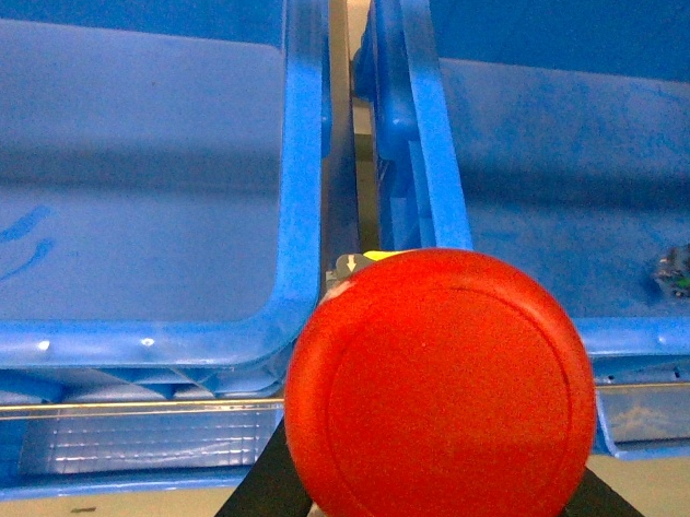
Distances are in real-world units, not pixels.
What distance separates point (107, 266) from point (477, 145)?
311 mm

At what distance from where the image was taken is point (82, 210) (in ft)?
1.05

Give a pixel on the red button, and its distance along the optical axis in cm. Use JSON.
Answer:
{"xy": [440, 384], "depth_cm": 5.4}

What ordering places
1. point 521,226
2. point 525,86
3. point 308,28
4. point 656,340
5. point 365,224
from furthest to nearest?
point 525,86
point 521,226
point 365,224
point 308,28
point 656,340

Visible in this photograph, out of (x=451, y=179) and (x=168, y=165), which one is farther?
(x=168, y=165)

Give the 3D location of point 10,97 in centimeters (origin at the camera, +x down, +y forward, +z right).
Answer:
(-12.3, 34.9, -25.4)

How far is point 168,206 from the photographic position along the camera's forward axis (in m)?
0.33

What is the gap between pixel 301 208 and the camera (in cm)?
16.2

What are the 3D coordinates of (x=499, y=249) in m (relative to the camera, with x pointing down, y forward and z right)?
(-0.006, 0.356, 0.125)

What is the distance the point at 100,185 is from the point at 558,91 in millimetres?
415

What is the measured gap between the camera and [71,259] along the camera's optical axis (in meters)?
0.30

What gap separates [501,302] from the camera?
60mm

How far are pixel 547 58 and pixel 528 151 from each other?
0.337 feet

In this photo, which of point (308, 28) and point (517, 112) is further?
point (517, 112)

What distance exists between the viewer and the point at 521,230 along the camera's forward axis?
36.7 centimetres

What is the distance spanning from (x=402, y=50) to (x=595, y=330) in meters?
0.15

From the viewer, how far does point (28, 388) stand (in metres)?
0.22

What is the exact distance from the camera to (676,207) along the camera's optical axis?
15.85 inches
